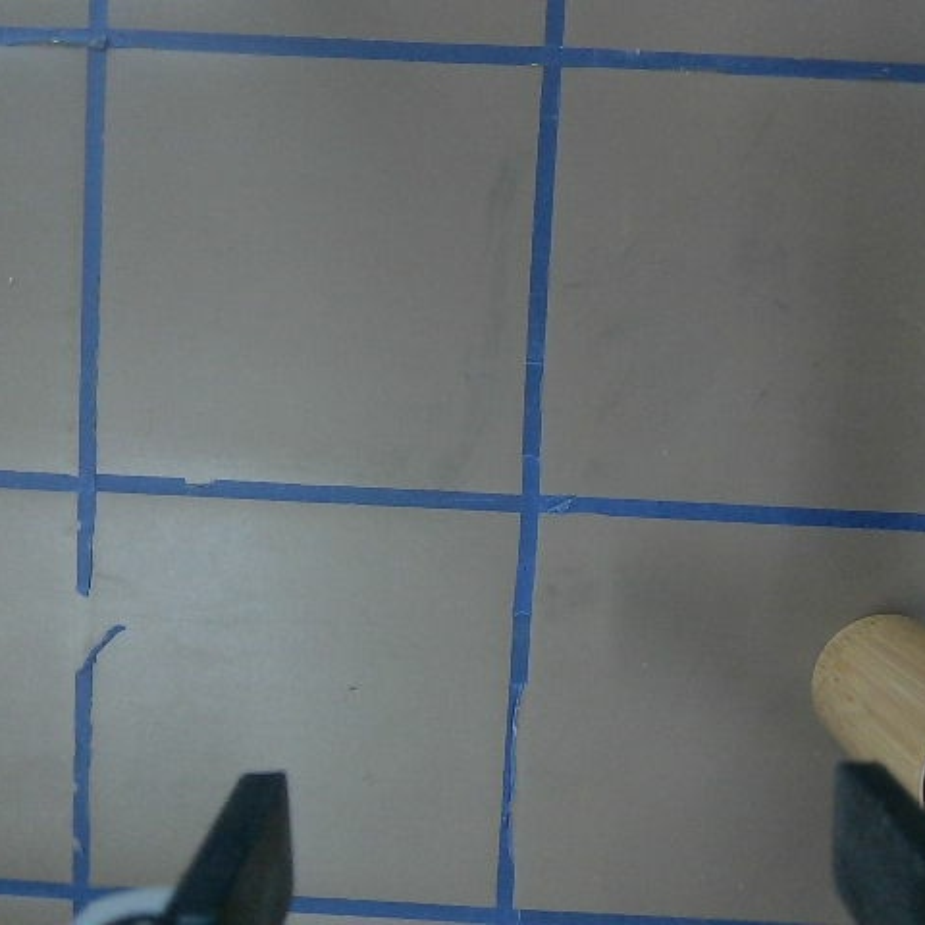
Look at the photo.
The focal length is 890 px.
- how far in front of the tool tip is the bamboo cup, along the approach
In centimetres, please.
- 25.2 centimetres
- The bamboo cup - right of the hand or not?
- Yes
